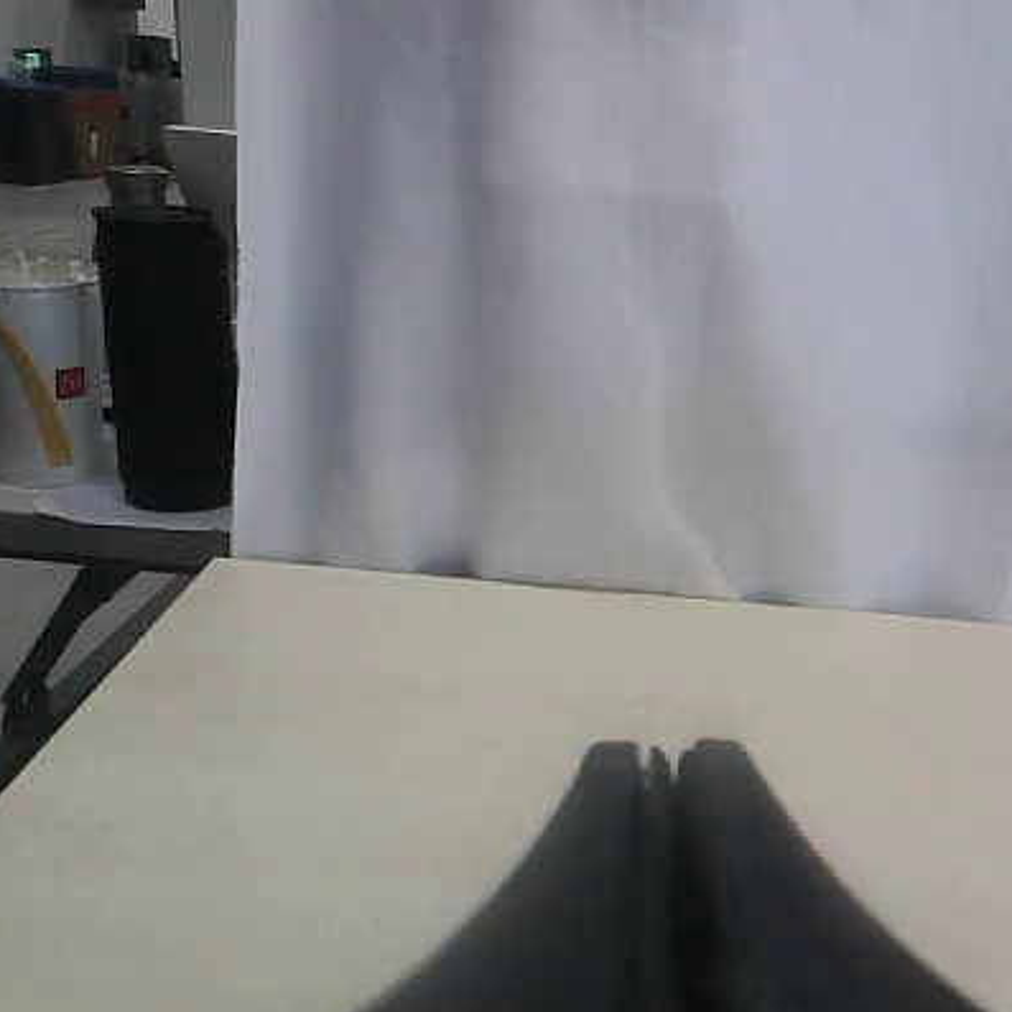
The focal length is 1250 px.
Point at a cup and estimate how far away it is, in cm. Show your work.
Position in the image: (26, 312)
Opposite edges: (20, 267), (28, 486)
Size in pixels = √((28 - 20)² + (486 - 267)²) = 219 px
Physical size ≈ 13.7 cm
Depth = focal length × physical size / size in pixels = 1250 × 13.7 / 219 = 78.2 cm
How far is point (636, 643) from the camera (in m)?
0.653
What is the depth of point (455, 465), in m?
0.682
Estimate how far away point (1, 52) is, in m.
3.968
